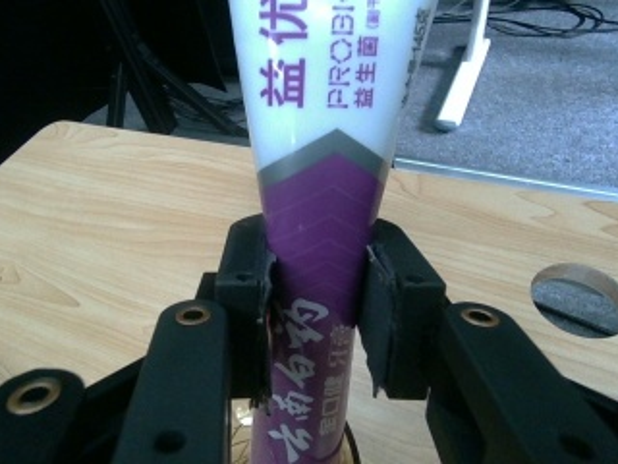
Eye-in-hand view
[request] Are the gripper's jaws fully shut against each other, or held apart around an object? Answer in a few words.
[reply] Held apart, around an object
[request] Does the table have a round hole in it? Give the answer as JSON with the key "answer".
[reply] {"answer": "yes"}
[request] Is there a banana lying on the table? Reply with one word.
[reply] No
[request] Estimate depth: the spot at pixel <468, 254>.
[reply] 0.289 m
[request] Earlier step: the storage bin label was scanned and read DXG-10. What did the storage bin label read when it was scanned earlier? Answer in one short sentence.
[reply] The storage bin label read DXG-10.
